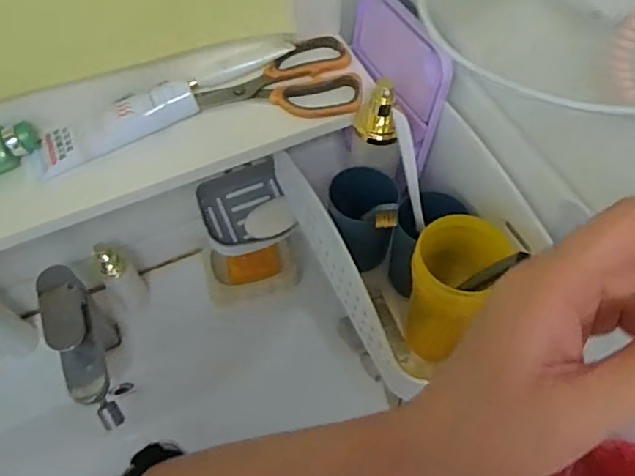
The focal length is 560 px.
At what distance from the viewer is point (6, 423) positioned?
706 mm

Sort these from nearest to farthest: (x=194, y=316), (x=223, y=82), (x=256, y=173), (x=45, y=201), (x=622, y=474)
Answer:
1. (x=45, y=201)
2. (x=223, y=82)
3. (x=256, y=173)
4. (x=194, y=316)
5. (x=622, y=474)

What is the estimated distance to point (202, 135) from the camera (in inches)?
19.82

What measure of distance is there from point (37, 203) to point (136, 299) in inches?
12.31

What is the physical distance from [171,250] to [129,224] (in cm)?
8.2

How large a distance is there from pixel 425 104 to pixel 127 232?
430 mm

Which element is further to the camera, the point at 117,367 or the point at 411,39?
the point at 117,367

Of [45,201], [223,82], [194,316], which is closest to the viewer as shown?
[45,201]

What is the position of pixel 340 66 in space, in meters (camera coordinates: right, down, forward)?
(0.022, -0.167, 0.546)

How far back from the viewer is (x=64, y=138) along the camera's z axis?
0.48 metres

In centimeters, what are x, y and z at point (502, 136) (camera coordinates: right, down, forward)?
(14.5, -8.0, 44.5)

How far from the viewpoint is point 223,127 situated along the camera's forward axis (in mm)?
511

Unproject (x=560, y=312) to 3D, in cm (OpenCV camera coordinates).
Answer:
(7.8, 2.4, 18.3)

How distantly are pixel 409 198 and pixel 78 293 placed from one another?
364 mm

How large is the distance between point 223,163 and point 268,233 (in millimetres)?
171

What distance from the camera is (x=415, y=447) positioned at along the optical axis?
197 mm

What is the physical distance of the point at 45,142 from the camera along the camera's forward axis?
18.94 inches

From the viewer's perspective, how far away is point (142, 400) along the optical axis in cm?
76.2

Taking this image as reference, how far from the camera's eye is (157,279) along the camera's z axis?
76.3cm

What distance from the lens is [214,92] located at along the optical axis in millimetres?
530

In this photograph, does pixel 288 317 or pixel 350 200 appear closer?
pixel 350 200

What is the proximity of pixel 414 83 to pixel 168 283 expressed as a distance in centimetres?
43.8

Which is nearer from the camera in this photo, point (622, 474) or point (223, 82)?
point (223, 82)
